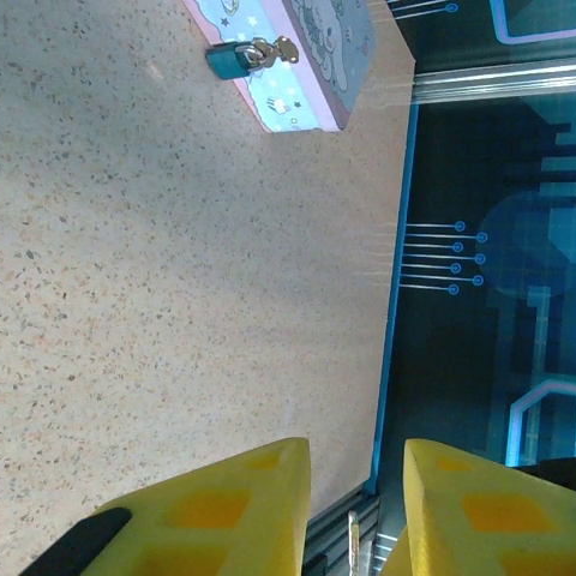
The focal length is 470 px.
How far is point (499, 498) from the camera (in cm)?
7.0
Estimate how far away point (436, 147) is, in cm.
84.7
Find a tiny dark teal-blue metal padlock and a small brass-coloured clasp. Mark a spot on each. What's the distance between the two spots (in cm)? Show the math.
Tiny dark teal-blue metal padlock: pixel (233, 58), depth ≈ 34.1 cm
Small brass-coloured clasp: pixel (282, 48), depth ≈ 33.2 cm
Difference across the image ≈ 3.8 cm
Depth difference = 34.1 − 33.2 = 0.9 cm
Distance = √(difference across the image² + depth difference²) = √(3.8² + 0.9²) = 3.9 cm
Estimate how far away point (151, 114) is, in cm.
30.6
